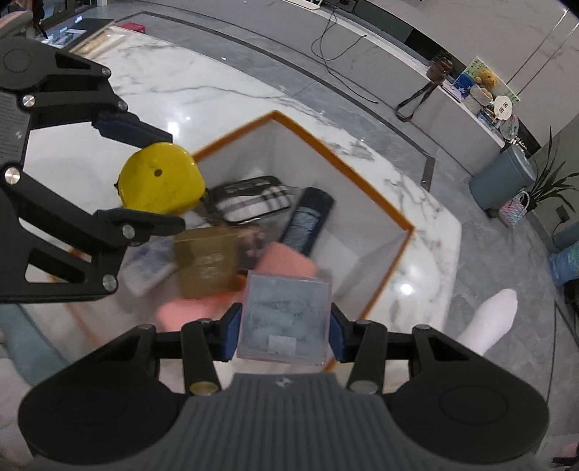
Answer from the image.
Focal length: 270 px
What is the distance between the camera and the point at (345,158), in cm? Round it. 47 centimetres
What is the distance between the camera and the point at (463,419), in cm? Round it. 4 centimetres
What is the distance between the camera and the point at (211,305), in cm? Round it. 25 centimetres
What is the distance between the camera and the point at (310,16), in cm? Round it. 122 centimetres
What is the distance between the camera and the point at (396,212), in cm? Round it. 29 centimetres
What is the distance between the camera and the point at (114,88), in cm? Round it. 40 centimetres
